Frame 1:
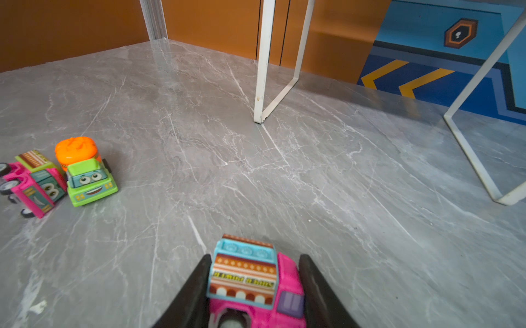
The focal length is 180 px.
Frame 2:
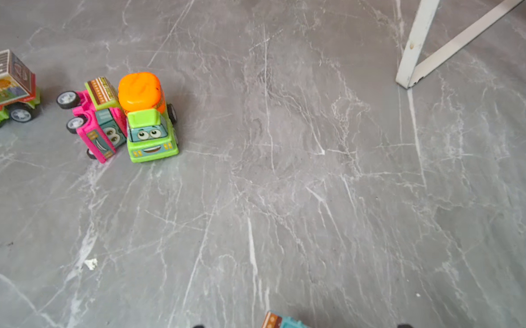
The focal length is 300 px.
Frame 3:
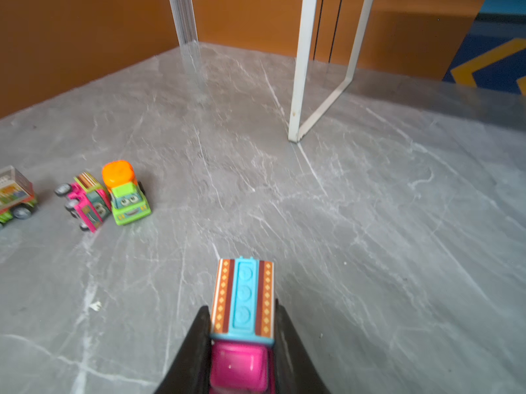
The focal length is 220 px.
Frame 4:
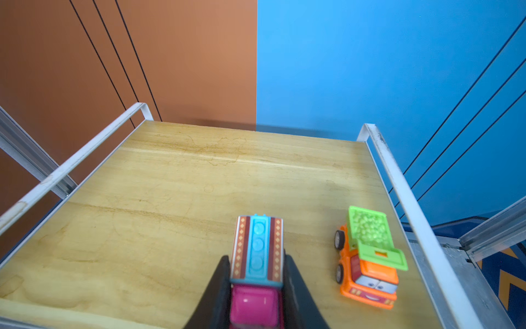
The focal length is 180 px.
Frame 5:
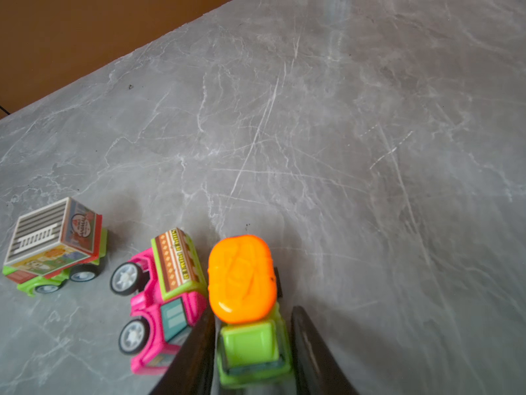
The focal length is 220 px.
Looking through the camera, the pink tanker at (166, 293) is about 9.2 centimeters away.
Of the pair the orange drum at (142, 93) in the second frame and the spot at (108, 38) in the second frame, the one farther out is the spot at (108, 38) in the second frame.
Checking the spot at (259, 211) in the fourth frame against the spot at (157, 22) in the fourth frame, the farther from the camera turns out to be the spot at (157, 22) in the fourth frame.
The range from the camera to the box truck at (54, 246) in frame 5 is 10.1 centimeters.
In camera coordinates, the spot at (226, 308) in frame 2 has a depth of 16.1 centimeters.
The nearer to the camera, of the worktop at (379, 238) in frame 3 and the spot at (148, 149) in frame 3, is the worktop at (379, 238) in frame 3.
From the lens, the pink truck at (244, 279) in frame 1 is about 7.6 centimeters away.
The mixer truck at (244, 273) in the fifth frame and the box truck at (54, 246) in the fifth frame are 9.4 centimeters apart.
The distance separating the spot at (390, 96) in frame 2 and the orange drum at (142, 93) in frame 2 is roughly 17.7 centimeters.
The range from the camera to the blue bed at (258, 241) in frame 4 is 8.9 centimeters.
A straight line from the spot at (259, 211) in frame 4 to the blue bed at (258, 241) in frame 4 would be 7.2 centimeters long.
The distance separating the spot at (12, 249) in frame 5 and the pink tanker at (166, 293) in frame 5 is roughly 8.3 centimeters.
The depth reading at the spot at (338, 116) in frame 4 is 33.2 centimeters.
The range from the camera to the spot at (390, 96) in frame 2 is 22.6 centimeters.
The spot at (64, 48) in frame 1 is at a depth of 40.1 centimeters.
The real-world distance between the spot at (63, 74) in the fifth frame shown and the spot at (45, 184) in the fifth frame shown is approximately 22.4 centimeters.
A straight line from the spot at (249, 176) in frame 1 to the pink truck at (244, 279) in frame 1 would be 12.0 centimeters long.
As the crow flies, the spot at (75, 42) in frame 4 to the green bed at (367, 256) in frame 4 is 47.7 centimeters.
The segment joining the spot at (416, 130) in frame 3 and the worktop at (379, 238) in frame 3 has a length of 17.7 centimeters.
